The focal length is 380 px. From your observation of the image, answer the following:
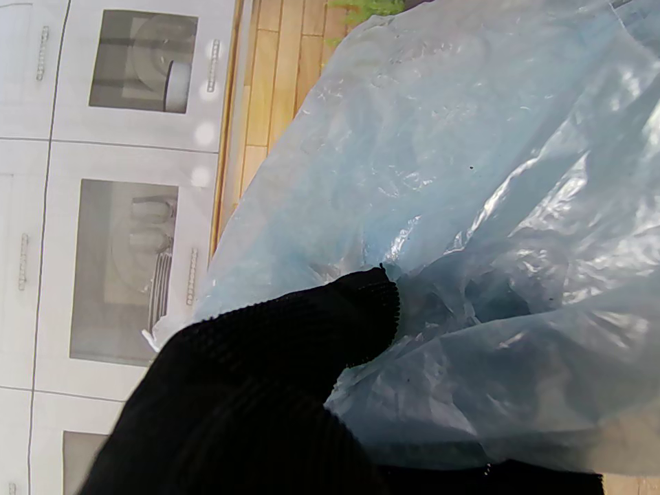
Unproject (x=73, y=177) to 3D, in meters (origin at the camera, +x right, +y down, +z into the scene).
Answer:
(-0.310, -0.084, 0.471)

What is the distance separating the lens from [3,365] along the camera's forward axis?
0.469m

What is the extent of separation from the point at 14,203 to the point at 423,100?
0.536 meters

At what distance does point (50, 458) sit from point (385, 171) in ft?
1.843

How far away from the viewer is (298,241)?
14.0 centimetres

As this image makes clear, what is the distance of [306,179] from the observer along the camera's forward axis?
0.497 feet

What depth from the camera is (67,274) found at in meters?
0.465

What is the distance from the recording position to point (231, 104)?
0.473 metres

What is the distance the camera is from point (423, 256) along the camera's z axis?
0.409ft

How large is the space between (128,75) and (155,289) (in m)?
0.265

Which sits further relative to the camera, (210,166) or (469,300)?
(210,166)

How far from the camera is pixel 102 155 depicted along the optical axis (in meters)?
0.469

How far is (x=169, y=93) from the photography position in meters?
0.473

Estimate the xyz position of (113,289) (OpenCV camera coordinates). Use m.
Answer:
(-0.259, 0.050, 0.460)

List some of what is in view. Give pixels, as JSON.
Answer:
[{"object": "film", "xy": [500, 240]}]

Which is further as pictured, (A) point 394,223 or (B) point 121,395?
(B) point 121,395

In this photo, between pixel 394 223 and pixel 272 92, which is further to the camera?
pixel 272 92

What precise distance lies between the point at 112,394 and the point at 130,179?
0.260 m
